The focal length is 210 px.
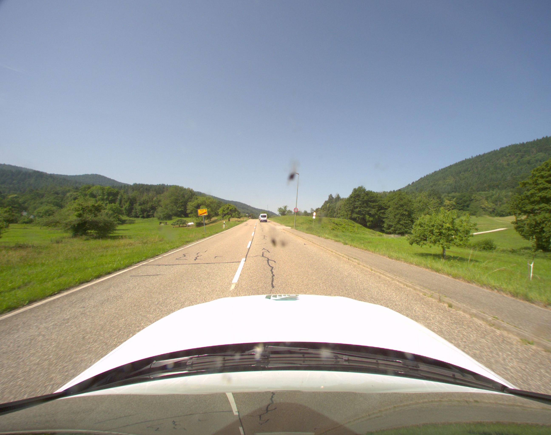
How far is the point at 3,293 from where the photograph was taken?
4455 millimetres

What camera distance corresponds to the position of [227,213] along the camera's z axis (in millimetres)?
69022

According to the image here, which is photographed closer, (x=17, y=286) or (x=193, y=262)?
(x=17, y=286)

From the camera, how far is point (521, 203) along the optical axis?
3268 cm

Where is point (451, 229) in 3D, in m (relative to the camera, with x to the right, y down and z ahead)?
(16.72, 1.31, 20.00)

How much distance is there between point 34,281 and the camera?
5.19 meters

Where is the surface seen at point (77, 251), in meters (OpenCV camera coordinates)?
(-9.07, 1.58, 9.24)

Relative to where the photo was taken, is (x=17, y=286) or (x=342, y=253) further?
(x=342, y=253)

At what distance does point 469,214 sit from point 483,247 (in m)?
26.7

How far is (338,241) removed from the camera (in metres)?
12.4

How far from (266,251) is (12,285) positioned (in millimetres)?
7184

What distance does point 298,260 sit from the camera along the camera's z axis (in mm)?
7333

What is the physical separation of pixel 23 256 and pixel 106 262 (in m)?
4.19

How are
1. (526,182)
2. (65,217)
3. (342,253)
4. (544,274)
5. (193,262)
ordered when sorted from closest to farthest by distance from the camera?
(193,262), (342,253), (544,274), (526,182), (65,217)

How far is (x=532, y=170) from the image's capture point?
33.1 meters

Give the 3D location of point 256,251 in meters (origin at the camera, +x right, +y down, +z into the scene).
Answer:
(-1.07, 1.58, 9.44)

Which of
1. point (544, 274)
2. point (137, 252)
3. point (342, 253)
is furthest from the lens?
point (544, 274)

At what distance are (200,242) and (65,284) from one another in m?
9.02

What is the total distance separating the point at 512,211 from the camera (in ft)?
111

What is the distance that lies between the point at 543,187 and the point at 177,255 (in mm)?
50020

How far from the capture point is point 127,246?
1013 centimetres

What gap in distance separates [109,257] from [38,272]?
10.3 feet

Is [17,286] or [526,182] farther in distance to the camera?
[526,182]
